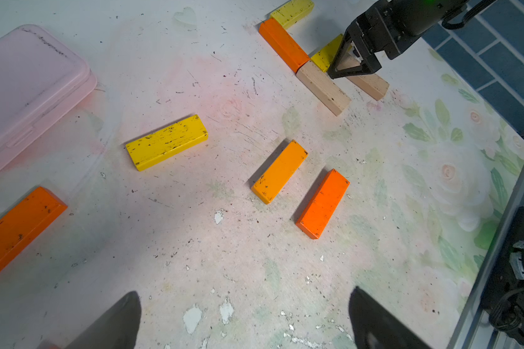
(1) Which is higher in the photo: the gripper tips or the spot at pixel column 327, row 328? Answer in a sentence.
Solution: The gripper tips are higher in the photo.
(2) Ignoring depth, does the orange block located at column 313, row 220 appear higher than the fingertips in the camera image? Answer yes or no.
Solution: Yes.
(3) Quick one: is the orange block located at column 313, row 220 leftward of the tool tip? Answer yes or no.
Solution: no
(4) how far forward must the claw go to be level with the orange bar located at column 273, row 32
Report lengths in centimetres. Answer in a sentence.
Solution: Looking down the gripper's axis, the fingertips are behind the orange bar located at column 273, row 32 by 31.2 cm.
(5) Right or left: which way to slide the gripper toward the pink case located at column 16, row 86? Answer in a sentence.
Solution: To reach the pink case located at column 16, row 86, the hand has to go left.
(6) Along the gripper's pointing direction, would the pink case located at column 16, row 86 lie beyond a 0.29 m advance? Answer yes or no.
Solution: no
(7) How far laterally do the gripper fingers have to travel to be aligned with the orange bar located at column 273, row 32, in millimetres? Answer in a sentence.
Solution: Measured left/right from the fingertips, the orange bar located at column 273, row 32 sits 43 mm right.
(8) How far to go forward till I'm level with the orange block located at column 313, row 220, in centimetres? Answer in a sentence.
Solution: For the fingertips to be even with the orange block located at column 313, row 220, the arm must advance 14.2 cm.
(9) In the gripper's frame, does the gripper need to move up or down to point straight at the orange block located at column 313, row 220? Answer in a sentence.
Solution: In gripper coordinates, pointing straight at the orange block located at column 313, row 220 requires the gripper to move down.
